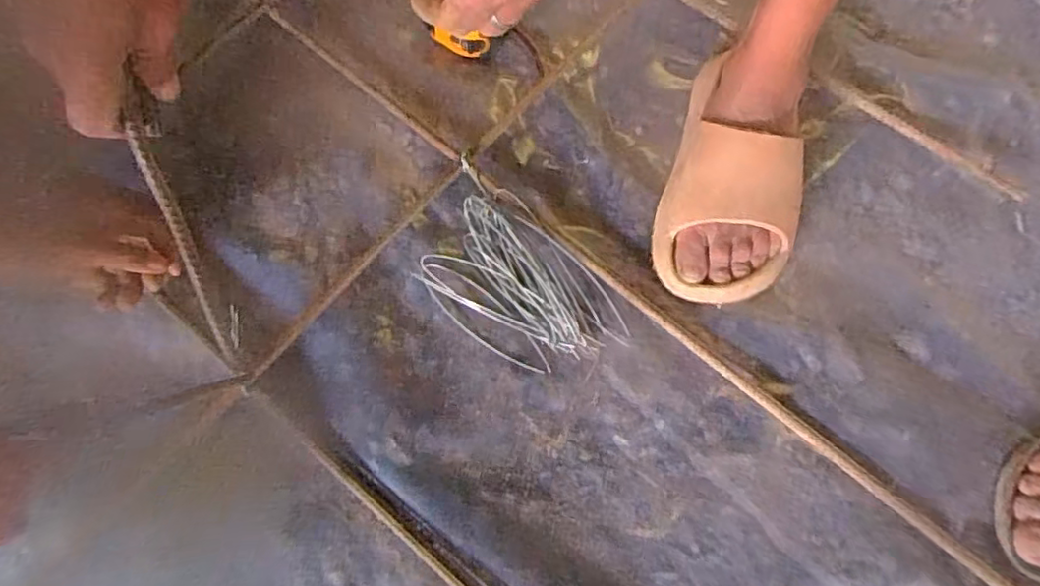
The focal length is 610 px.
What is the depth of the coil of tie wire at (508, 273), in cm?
55.5
